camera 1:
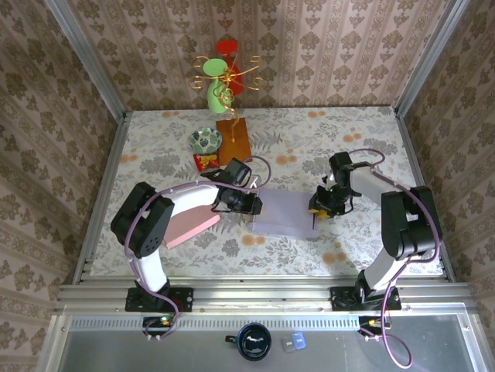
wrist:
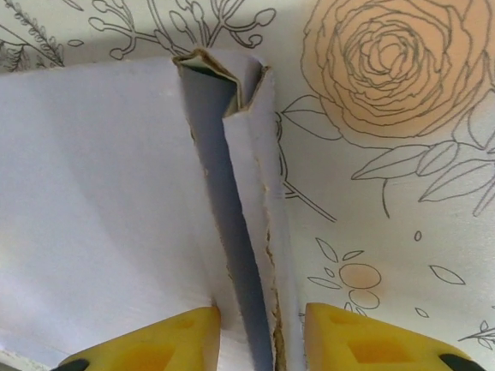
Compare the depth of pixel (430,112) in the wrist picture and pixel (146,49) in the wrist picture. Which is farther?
Pixel (146,49) in the wrist picture.
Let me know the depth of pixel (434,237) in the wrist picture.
Around 0.09 meters.
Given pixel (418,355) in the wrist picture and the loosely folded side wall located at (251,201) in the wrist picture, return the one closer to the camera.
Pixel (418,355) in the wrist picture.
